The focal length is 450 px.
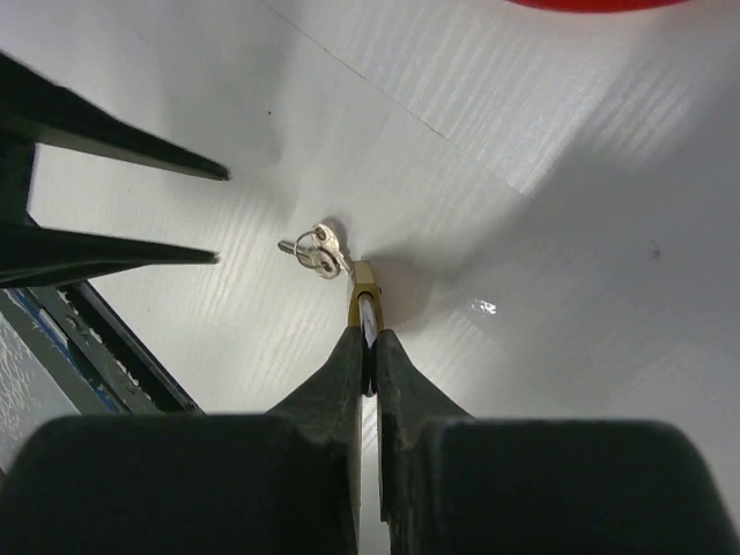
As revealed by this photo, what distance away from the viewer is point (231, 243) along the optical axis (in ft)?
0.736

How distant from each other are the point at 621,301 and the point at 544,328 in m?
0.026

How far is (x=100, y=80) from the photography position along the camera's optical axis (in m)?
0.240

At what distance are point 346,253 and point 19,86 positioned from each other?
116 millimetres

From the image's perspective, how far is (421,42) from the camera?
0.465 feet

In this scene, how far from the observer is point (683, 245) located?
0.122 meters

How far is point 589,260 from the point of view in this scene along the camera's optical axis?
13.6 centimetres

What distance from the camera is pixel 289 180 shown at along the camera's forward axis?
0.190 metres

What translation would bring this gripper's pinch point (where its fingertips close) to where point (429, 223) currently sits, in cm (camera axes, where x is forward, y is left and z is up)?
(1.2, -2.0, 4.0)

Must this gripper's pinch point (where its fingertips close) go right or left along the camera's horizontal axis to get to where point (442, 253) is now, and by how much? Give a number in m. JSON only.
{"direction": "right", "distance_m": 0.025}

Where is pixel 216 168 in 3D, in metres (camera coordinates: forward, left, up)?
(0.172, 0.060, 0.044)

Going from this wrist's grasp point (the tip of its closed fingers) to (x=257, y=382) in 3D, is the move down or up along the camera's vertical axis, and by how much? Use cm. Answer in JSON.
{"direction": "down", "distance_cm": 3.7}

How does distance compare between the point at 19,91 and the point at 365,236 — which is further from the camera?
the point at 365,236

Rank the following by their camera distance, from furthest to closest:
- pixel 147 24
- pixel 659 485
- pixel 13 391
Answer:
pixel 13 391, pixel 147 24, pixel 659 485

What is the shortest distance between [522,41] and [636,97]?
3.5cm

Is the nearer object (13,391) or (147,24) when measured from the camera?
(147,24)

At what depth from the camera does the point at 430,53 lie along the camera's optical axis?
14.1 centimetres

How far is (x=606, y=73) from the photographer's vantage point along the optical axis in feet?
0.389

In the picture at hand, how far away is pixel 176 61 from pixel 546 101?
16.5 centimetres

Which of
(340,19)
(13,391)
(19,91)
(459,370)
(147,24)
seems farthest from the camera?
(13,391)

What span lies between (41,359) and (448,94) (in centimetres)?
46.4

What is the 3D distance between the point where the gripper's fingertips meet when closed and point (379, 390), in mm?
55

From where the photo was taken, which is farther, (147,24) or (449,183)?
(147,24)

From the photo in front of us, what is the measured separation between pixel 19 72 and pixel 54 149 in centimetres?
19.7

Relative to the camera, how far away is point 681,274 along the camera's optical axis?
12.4 cm

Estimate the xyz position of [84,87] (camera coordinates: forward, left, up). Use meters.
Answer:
(0.249, 0.161, 0.109)

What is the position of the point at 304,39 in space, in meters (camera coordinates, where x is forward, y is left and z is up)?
(0.164, 0.025, 0.089)
